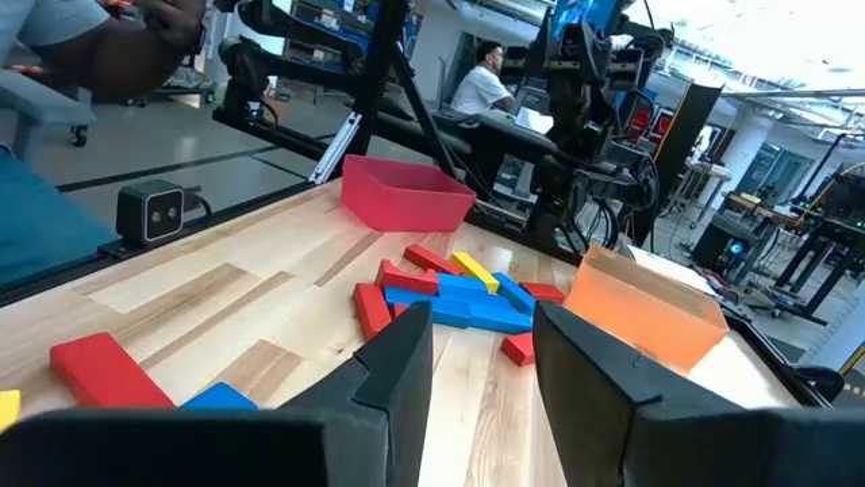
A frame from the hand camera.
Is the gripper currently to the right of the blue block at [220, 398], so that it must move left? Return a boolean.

True

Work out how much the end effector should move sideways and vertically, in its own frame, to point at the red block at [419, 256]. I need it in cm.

3.8 centimetres left and 14.5 centimetres down.

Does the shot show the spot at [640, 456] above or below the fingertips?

Below.

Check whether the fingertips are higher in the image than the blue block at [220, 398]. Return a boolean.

True.

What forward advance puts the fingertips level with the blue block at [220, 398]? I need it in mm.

104 millimetres.

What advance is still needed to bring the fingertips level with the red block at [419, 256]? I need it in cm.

40.4 centimetres.

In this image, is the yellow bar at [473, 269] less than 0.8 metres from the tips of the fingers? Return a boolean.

True

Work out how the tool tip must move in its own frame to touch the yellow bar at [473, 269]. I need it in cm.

2.9 centimetres right, 16.7 centimetres down and 41.4 centimetres forward.

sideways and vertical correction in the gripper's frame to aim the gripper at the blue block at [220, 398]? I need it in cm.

13.6 centimetres left and 11.1 centimetres down.

